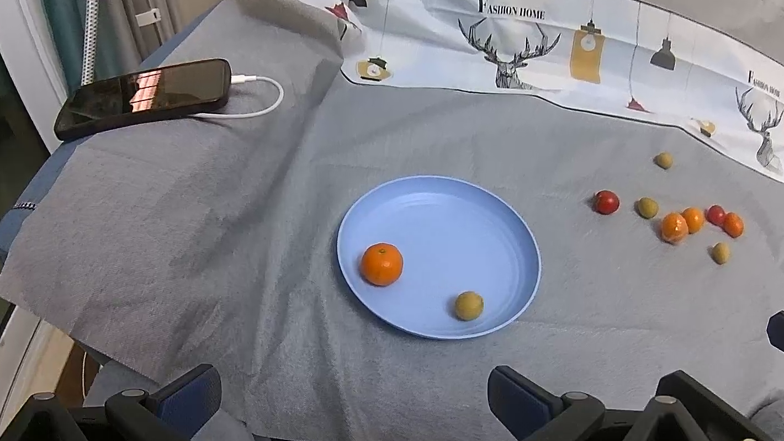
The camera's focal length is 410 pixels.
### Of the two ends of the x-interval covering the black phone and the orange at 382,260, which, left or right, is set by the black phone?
left

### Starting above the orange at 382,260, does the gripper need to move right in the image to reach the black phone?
no

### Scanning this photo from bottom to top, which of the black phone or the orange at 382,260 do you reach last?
the black phone

